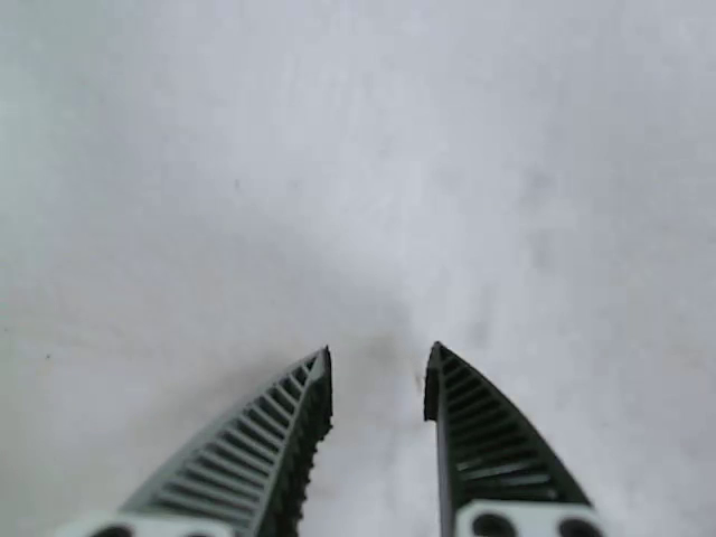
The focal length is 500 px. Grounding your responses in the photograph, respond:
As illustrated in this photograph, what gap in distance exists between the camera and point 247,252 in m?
0.138

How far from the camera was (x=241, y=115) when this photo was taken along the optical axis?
0.138 meters

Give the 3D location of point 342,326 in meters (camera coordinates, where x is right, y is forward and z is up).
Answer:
(-0.004, 0.137, -0.016)

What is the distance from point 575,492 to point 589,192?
8.4 cm

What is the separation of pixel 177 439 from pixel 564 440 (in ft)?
0.343

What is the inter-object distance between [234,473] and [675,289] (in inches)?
4.74

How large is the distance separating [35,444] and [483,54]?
162 millimetres

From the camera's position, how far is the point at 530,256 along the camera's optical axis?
13.6cm

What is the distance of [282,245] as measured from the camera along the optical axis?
137 mm

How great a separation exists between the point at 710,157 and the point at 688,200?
1.3 cm

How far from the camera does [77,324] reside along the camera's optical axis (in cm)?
13.8

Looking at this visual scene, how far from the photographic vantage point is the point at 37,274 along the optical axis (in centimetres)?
13.8

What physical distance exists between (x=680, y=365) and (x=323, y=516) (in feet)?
0.342

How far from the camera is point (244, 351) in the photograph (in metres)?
0.137

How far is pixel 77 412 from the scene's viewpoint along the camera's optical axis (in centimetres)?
13.8

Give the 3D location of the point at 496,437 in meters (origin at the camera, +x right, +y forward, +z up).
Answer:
(0.025, 0.090, -0.030)

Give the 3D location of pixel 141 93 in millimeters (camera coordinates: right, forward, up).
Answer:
(-59, 138, 48)

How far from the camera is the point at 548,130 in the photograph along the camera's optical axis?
13.6 centimetres
